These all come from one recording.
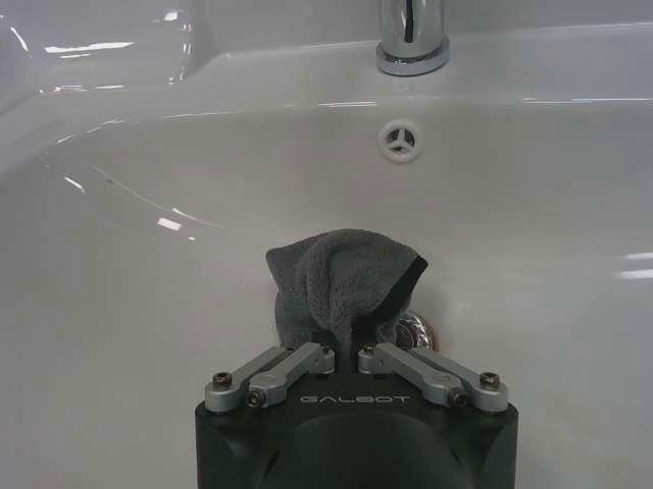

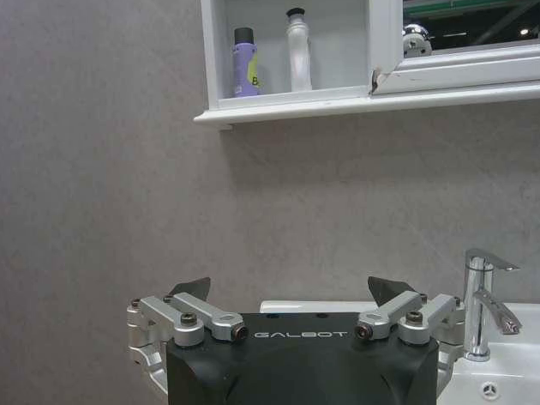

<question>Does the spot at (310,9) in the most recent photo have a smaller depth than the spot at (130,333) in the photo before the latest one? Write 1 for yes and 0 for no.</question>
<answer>0</answer>
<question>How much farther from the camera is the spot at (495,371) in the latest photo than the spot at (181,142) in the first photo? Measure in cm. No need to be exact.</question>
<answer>24 cm.</answer>
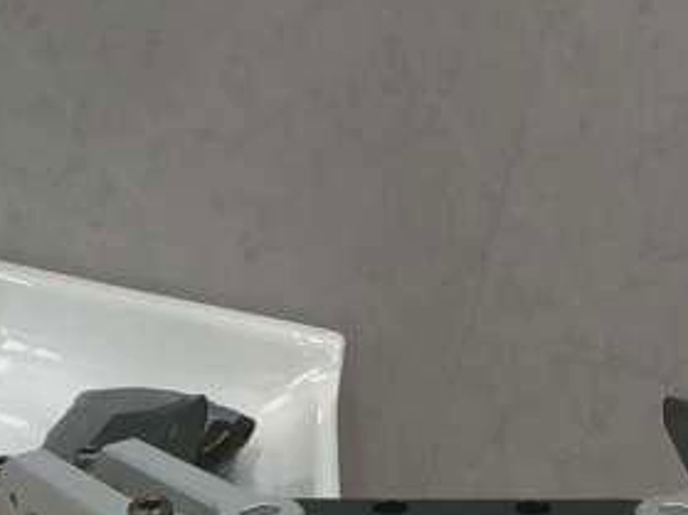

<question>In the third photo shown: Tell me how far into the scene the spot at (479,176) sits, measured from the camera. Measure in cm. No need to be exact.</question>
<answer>64 cm.</answer>
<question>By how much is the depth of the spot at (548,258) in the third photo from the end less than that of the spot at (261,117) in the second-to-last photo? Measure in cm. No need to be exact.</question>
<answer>31 cm.</answer>
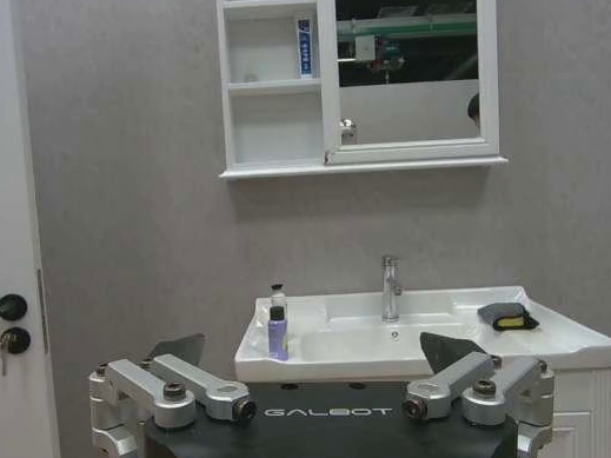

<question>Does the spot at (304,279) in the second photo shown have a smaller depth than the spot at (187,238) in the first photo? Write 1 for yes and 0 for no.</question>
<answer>0</answer>
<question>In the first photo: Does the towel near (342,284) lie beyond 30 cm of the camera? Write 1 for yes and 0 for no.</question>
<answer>0</answer>
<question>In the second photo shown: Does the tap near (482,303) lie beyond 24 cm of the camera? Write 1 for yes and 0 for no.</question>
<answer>1</answer>
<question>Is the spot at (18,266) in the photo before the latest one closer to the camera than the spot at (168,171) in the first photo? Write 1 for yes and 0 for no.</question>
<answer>0</answer>
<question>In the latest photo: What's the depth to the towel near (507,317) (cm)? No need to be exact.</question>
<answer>119 cm.</answer>
